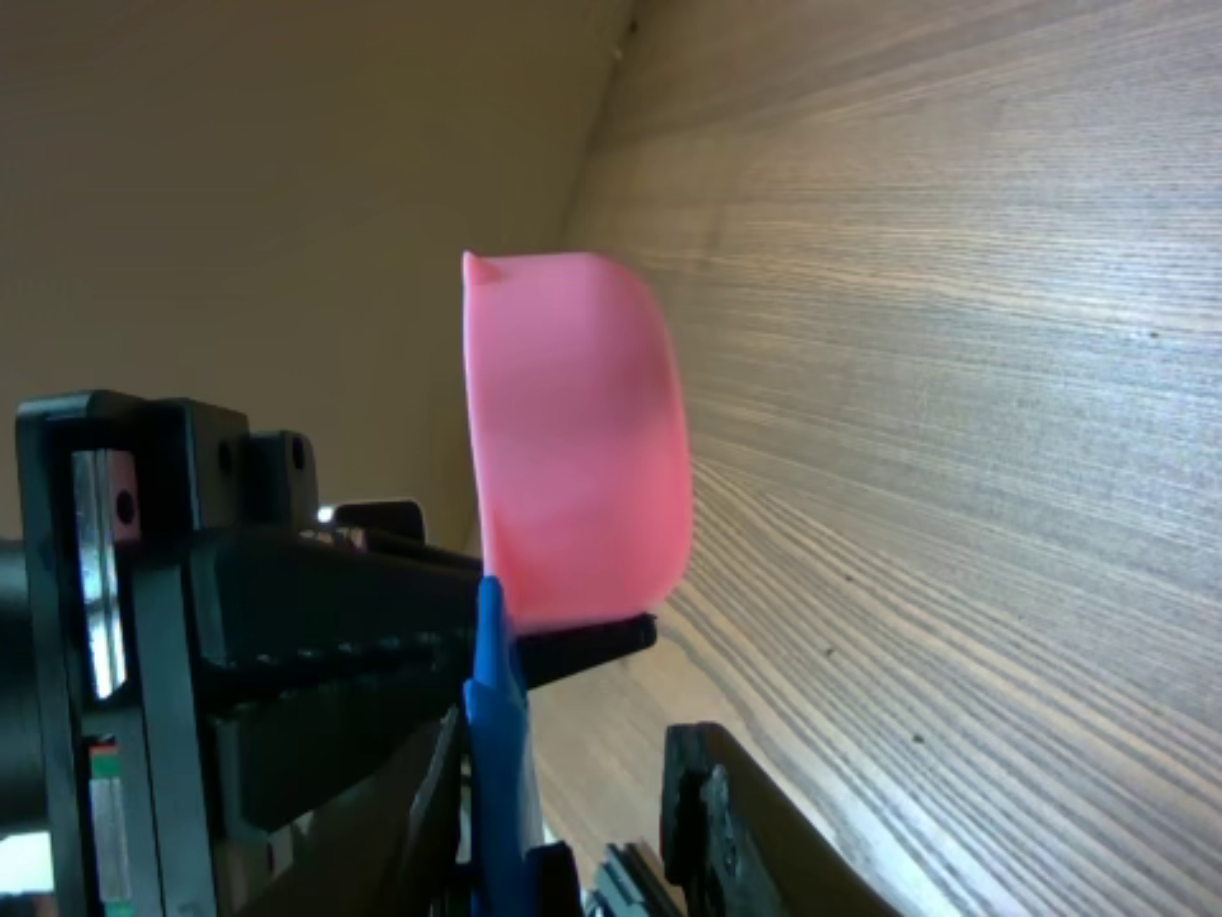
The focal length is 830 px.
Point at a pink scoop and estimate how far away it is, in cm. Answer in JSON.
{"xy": [579, 444], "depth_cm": 12.9}
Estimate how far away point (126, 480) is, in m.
0.14
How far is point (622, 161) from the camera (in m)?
0.72
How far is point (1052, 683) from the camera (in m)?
0.31
